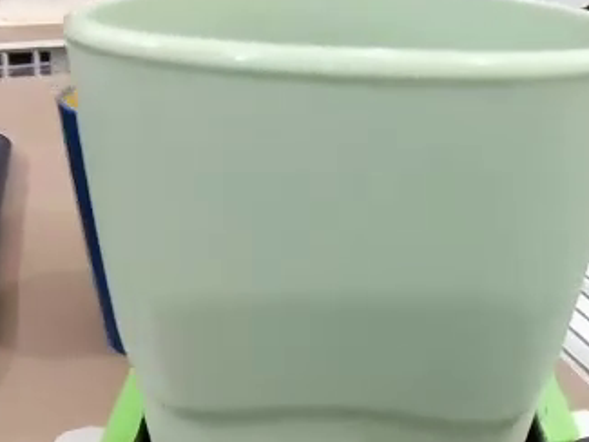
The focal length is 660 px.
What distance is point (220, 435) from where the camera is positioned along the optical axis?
86mm

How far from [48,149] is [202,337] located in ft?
1.613

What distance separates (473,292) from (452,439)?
2.5 cm

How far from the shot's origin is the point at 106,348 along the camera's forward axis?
300 millimetres

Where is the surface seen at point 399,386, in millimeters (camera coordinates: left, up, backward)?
(-13, -20, -77)

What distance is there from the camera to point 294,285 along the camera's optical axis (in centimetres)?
7.0

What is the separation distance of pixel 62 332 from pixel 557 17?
275 millimetres

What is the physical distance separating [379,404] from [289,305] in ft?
0.061

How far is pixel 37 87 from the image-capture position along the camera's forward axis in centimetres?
69.5

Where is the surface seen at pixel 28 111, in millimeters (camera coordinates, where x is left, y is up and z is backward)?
(268, 106, -616)

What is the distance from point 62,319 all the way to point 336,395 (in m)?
0.271

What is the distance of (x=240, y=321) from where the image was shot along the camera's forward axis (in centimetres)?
7.4

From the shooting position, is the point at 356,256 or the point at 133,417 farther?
the point at 133,417

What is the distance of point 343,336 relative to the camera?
0.239 ft

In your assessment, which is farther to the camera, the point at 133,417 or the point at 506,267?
the point at 133,417

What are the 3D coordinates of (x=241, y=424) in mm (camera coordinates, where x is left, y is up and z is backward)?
(7, -27, -83)

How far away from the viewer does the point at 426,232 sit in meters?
0.066

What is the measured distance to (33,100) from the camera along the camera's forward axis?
0.649 meters

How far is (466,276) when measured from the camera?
0.070m

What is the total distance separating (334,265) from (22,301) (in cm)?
30.1
